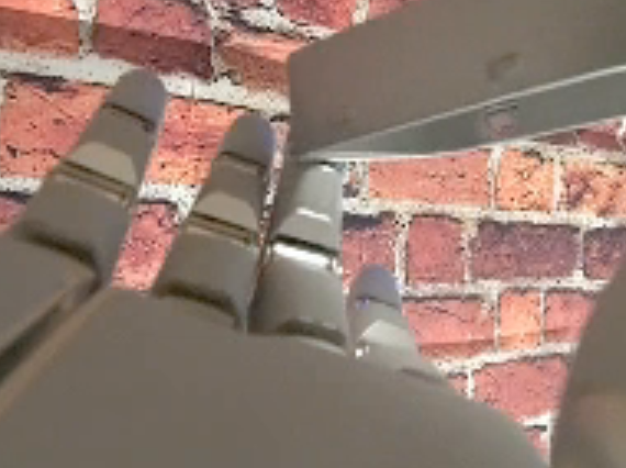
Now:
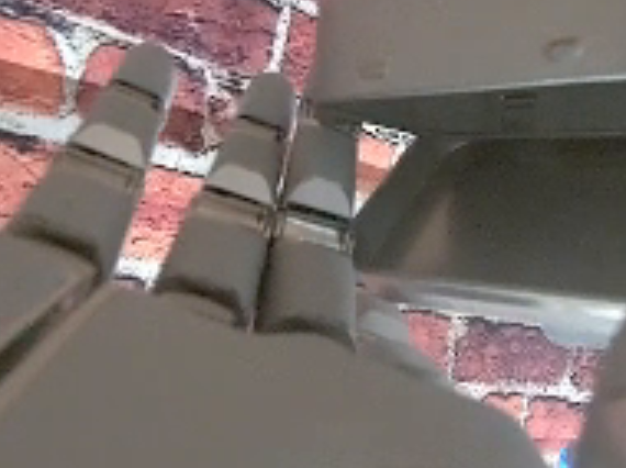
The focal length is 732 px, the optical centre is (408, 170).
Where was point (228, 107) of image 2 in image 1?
[231, 42]
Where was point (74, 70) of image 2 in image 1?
[86, 14]
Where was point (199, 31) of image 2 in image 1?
out of view
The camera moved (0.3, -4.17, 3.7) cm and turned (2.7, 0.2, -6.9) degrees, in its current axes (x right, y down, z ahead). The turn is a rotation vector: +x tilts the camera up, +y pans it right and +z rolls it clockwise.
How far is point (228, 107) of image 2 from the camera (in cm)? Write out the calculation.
Match in image 1: (231, 42)
Lens distortion: small, but non-square pixels can throw off triangulation
Depth by eye ≈ 52.9 cm
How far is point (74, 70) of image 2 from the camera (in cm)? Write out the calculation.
Match in image 1: (86, 14)
Lens distortion: small, but non-square pixels can throw off triangulation
Depth by eye ≈ 45.9 cm
